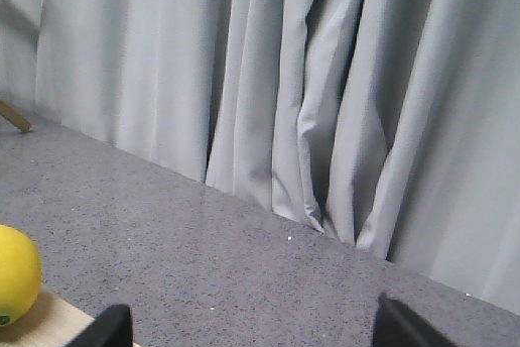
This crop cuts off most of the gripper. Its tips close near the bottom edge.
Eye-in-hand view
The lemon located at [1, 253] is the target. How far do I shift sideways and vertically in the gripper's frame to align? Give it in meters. left: 0.182 m, down: 0.089 m
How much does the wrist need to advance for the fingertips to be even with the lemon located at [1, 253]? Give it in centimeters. 22.5 cm
